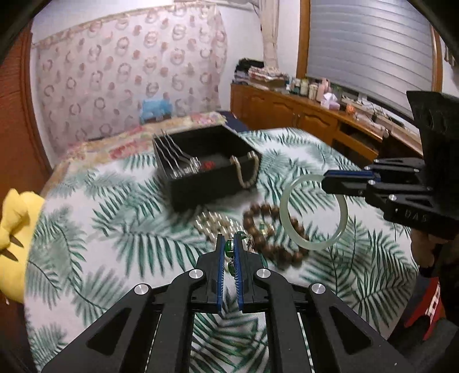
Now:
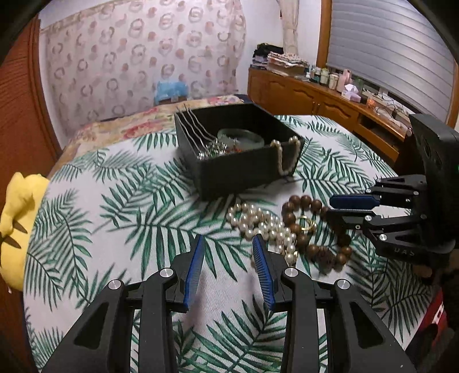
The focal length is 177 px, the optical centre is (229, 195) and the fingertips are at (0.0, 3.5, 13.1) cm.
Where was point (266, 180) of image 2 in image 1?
[230, 192]
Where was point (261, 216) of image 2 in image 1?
[223, 222]
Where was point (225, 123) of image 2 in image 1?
[198, 144]
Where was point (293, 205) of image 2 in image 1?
[253, 212]
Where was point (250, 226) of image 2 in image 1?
[213, 231]
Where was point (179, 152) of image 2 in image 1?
[157, 171]
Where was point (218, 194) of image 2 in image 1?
[188, 205]
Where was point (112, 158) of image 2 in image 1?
[100, 177]
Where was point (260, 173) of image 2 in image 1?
[223, 186]
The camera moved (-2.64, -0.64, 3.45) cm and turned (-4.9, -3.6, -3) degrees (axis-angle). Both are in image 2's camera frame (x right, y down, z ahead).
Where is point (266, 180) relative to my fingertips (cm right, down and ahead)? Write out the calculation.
Match in image 1: (230, 192)
Lens distortion: small
With the camera's turn undone = (230, 192) rotated by (4.9, 3.6, 3) degrees = (242, 177)
Parallax in x = 242 − 266 = -24 px
Pixels from centre = 242 − 229 = 13 px
Depth = (focal length × move right − pixels from centre × move ahead) / parallax = (177 × (-2.64) − 13 × 3.45) / (-24) = (-467.28 − 44.85) / (-24) = -512.13 / (-24) = 21.3 cm
Right of the camera = (x − centre x) × depth / focal length = (266 − 229) × 21.3 / 177 = 4.5 cm
Down from the camera = (y − centre y) × depth / focal length = (180 − 195) × 21.3 / 177 = -1.8 cm
From the fingertips = (right, down, depth) − fingertips = (4.5, -1.8, 21.3) − (0.0, 3.5, 13.1) = (4.5, -5.3, 8.2) cm
If I closed now, would that point be between the fingertips? no
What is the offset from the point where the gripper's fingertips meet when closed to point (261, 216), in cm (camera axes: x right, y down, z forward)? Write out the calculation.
Match in image 1: (223, 222)
Lens distortion: small
With the camera's turn undone = (223, 222) rotated by (4.9, 3.6, 3) degrees = (233, 207)
Parallax in x = 233 − 261 = -28 px
Pixels from centre = 233 − 229 = 4 px
Depth = (focal length × move right − pixels from centre × move ahead) / parallax = (177 × (-2.64) − 4 × 3.45) / (-28) = (-467.28 − 13.8) / (-28) = -481.08 / (-28) = 17.2 cm
Right of the camera = (x − centre x) × depth / focal length = (261 − 229) × 17.2 / 177 = 3.1 cm
Down from the camera = (y − centre y) × depth / focal length = (216 − 195) × 17.2 / 177 = 2.0 cm
From the fingertips = (right, down, depth) − fingertips = (3.1, 2.0, 17.2) − (0.0, 3.5, 13.1) = (3.1, -1.5, 4.1) cm
If I closed now, would that point be between the fingertips? no
